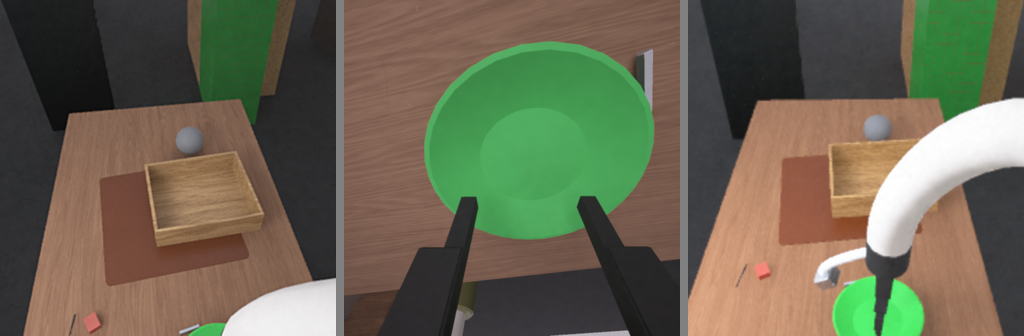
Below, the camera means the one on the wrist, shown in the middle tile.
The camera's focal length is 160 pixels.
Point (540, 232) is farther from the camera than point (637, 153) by 4.7 centimeters.
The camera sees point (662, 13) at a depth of 8.7 centimeters.
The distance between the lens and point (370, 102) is 11.0 centimeters.
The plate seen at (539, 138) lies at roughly 12.2 centimeters from the camera.
